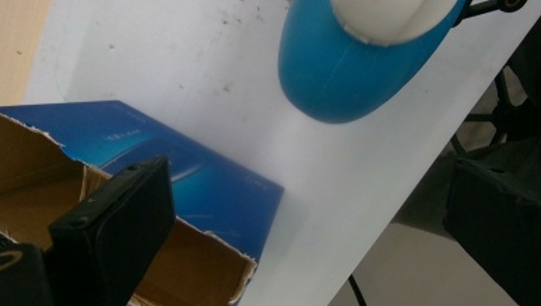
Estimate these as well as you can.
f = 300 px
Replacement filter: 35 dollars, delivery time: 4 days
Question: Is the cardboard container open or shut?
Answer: Open, with torn edges

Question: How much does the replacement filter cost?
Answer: The replacement filter costs 35 dollars.

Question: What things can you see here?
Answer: A torn cardboard box, a blue and white object, a white surface

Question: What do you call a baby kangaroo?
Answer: A joey

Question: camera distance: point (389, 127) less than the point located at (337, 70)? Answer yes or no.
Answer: No

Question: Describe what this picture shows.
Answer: Looking down past dark gripper fingers, a torn blue cardboard box and a rounded blue and white object rest on a white surface.

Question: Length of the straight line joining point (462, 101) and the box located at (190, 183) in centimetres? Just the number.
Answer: 30.6

